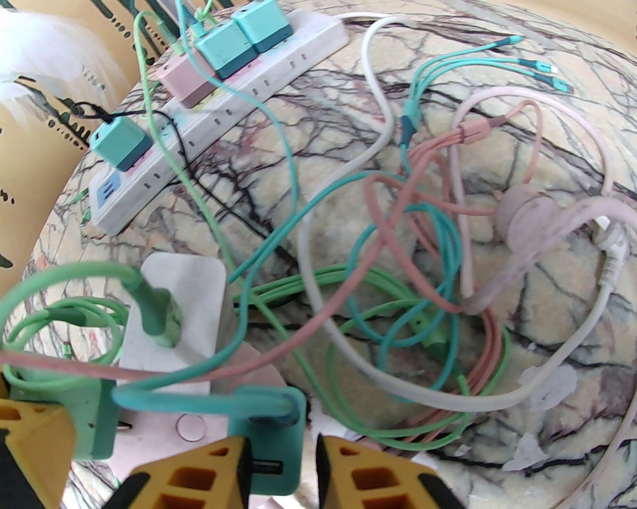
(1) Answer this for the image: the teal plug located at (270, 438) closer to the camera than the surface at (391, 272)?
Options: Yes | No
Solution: Yes
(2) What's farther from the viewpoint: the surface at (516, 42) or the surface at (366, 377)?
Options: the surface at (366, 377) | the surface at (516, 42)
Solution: the surface at (516, 42)
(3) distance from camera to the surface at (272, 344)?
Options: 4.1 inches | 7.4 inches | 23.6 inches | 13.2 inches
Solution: 7.4 inches
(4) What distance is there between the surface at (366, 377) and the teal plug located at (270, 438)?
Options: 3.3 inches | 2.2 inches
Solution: 3.3 inches
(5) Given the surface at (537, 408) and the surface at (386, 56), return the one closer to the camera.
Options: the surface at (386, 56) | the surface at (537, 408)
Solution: the surface at (537, 408)
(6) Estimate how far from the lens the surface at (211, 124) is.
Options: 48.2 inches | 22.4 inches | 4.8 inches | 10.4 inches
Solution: 10.4 inches
